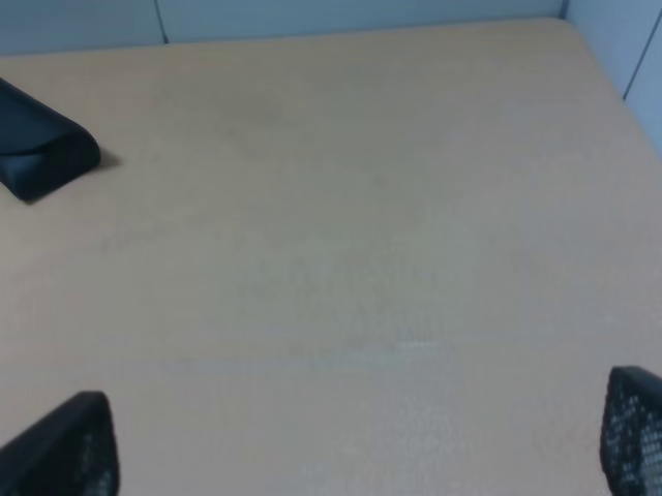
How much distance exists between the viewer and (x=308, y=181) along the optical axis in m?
0.52

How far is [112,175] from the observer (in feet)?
1.75

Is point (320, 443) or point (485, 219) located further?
point (485, 219)

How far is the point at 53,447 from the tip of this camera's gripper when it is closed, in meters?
0.05

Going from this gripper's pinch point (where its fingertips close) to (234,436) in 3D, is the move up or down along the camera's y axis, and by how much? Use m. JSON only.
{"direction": "down", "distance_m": 0.080}

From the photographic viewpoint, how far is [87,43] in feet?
2.17

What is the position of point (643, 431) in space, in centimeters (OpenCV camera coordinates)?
(5.4, 3.1, 10.9)

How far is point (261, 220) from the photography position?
494mm

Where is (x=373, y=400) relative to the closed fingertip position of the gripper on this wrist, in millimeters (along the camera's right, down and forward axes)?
(23, 61, 267)

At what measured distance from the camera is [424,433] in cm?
37.2

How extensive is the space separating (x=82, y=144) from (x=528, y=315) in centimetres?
36.9

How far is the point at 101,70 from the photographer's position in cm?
64.2

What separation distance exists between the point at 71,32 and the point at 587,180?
0.52m

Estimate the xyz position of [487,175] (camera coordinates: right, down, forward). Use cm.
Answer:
(13.3, -6.4, 52.3)

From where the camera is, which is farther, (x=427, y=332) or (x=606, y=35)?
(x=606, y=35)

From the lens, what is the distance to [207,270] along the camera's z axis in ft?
1.51

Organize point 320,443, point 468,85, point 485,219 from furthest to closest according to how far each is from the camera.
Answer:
1. point 468,85
2. point 485,219
3. point 320,443

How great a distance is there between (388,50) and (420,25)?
6.2 centimetres

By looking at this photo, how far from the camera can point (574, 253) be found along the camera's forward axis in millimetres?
462

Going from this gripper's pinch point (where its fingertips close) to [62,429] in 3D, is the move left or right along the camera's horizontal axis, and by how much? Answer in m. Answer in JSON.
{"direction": "left", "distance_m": 0.045}

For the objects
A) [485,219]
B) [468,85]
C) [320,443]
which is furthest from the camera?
[468,85]

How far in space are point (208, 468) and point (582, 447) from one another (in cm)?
21.7

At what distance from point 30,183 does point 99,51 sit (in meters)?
0.23

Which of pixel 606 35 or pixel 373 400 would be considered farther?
pixel 606 35

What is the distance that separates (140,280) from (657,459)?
0.40 meters

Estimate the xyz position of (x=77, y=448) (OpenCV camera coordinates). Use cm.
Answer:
(-3.9, 3.0, 9.7)

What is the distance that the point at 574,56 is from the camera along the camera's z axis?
0.64 m
